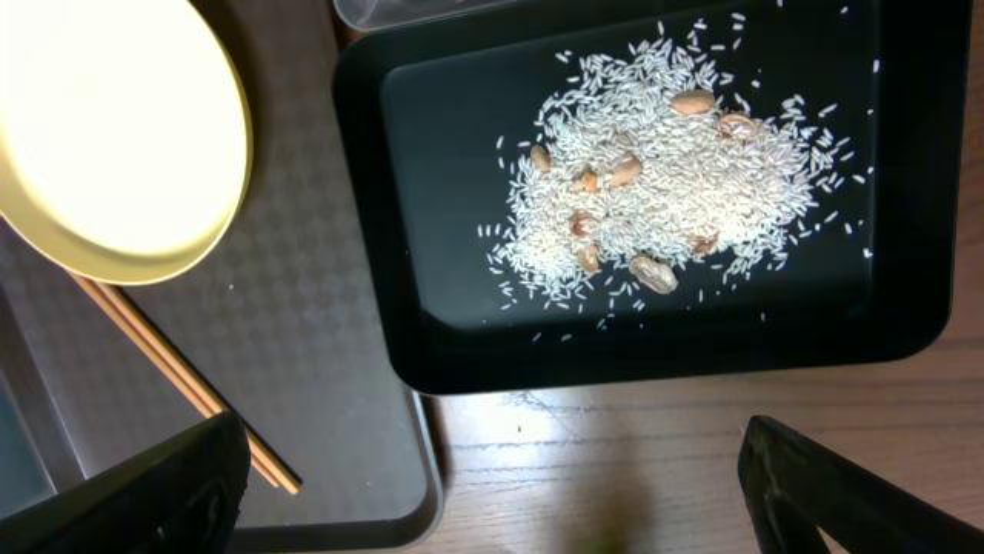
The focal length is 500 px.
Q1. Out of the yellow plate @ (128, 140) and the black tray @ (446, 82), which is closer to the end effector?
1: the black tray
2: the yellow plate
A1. 1: the black tray

